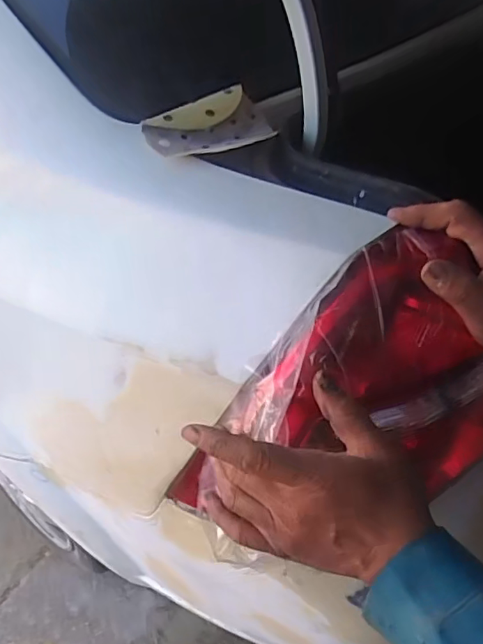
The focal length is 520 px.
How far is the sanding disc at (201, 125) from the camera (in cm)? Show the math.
Edge pixels: (150, 147), (256, 106)
Physical size: about 11.5 cm
Size in pixels = sqrt((256 - 150)^2 + (147 - 106)^2) = 114 px
Depth = focal length * physical size / size in pixels = 520 * 11.5 / 114 = 52.5 cm
